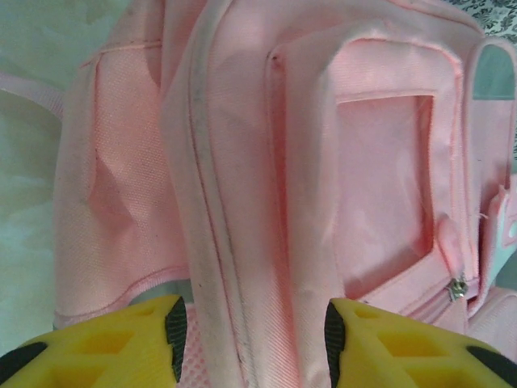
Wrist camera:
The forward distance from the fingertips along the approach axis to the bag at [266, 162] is 1.4 inches.
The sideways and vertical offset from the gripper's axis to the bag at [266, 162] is 0.1 inches right and 1.3 inches up.
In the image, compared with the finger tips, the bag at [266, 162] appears higher.
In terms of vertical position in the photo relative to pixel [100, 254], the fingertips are further down.
